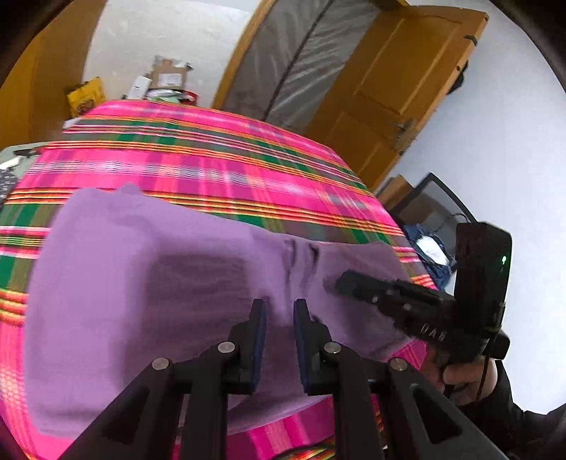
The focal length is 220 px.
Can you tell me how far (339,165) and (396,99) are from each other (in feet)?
2.251

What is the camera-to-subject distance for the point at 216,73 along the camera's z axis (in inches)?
36.68

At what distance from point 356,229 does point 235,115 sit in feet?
1.513

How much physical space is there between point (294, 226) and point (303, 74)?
165.4 centimetres

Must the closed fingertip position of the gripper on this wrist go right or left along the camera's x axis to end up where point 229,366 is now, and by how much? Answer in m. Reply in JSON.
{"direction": "left", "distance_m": 0.019}

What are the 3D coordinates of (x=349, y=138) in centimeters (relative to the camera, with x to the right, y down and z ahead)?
(41.4, -66.6, 114.3)

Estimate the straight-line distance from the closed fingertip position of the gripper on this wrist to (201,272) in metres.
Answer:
0.070

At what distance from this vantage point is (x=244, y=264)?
0.181 meters

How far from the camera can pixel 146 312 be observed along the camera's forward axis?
126mm

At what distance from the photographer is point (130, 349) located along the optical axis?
4.17 inches

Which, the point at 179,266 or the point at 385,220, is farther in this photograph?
the point at 385,220

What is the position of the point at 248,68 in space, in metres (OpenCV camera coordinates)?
(-0.234, -1.284, 1.142)

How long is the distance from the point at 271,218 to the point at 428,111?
0.931 m

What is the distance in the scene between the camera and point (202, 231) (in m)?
0.177

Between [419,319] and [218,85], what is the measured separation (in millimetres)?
1440

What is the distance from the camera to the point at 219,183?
28.4 centimetres

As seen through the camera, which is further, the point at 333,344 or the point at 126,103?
the point at 126,103

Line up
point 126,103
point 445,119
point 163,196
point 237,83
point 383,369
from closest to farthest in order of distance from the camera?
1. point 383,369
2. point 163,196
3. point 126,103
4. point 445,119
5. point 237,83

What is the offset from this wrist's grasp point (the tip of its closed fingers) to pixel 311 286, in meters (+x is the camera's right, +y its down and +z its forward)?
(0.030, 0.002, 0.077)

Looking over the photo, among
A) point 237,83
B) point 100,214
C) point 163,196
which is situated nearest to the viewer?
point 100,214

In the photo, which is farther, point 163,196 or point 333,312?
point 163,196

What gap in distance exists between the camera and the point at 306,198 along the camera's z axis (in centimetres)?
36.1

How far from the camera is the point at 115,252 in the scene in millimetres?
134

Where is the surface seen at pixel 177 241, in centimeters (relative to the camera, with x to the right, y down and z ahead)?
(-8.4, -0.6, 16.3)

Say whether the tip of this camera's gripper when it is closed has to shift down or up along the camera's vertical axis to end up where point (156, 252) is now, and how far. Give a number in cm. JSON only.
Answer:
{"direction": "up", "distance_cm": 3.2}

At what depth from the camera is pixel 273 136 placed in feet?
1.727

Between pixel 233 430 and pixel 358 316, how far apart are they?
162 mm
